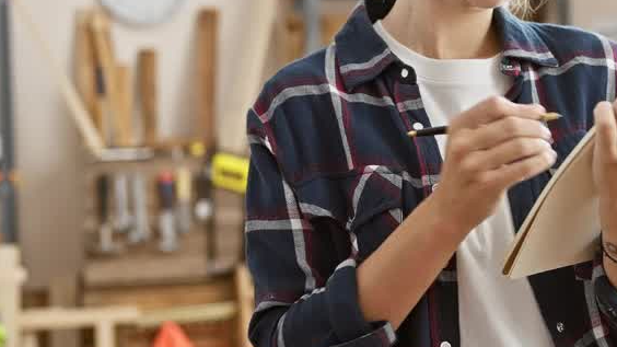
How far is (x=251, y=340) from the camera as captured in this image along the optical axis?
43.5 inches

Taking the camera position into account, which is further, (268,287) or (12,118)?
(12,118)

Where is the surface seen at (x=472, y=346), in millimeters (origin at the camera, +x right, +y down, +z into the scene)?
(165, 174, 1048)

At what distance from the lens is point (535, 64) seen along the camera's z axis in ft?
3.73

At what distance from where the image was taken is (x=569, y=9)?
15.1ft

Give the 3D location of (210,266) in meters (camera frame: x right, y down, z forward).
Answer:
(-0.39, 0.37, 4.29)

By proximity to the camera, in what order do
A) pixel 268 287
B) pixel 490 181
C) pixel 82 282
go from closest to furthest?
pixel 490 181
pixel 268 287
pixel 82 282

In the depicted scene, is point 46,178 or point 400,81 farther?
point 46,178

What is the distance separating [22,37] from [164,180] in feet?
3.16

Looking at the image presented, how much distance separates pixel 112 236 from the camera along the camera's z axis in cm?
425

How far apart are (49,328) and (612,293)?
3.47m

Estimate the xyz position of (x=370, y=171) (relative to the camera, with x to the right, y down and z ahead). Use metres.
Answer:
(0.06, 0.00, 1.08)

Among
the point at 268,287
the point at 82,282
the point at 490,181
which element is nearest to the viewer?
the point at 490,181

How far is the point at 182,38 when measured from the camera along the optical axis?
474 centimetres

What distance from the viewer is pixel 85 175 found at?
4.46 meters

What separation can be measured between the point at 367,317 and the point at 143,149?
3630 mm

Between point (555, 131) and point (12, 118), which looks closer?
point (555, 131)

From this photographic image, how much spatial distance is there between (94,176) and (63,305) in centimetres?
63

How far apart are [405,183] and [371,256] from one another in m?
0.11

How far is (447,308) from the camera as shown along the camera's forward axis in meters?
1.05

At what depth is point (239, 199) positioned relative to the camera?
14.1ft

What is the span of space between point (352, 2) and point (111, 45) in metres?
1.12

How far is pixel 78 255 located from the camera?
4.71 meters
